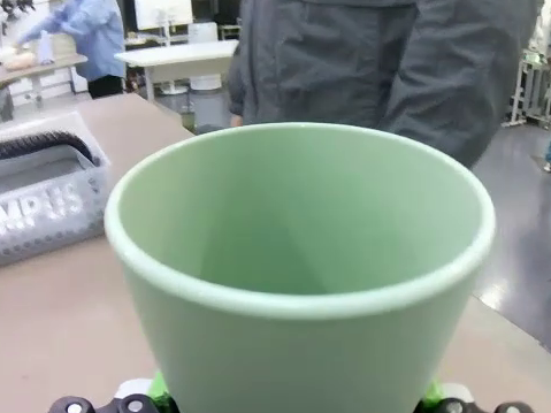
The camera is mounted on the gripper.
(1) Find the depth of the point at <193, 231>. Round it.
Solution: 12 cm
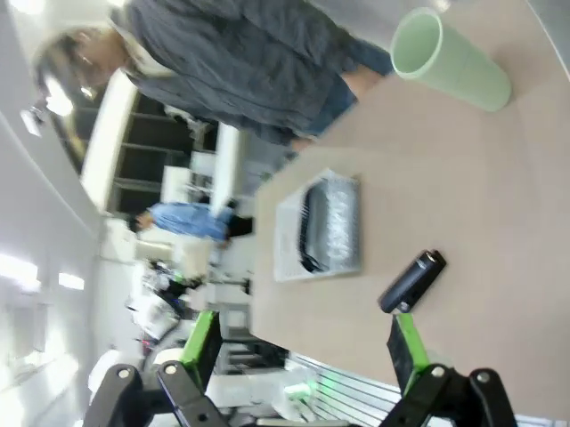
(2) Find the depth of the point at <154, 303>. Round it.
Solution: 107 cm
